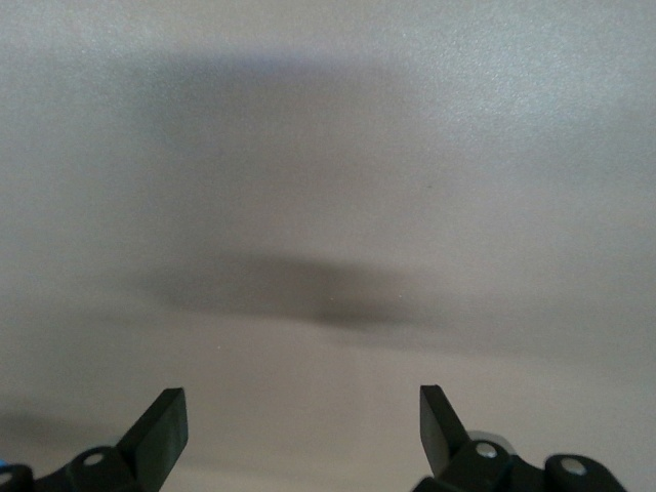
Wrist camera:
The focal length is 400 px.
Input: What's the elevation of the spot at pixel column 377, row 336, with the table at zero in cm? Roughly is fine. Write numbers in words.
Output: Zero centimetres.
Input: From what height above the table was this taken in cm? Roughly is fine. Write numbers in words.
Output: Nineteen centimetres.
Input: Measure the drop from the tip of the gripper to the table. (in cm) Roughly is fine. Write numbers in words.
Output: Six centimetres.
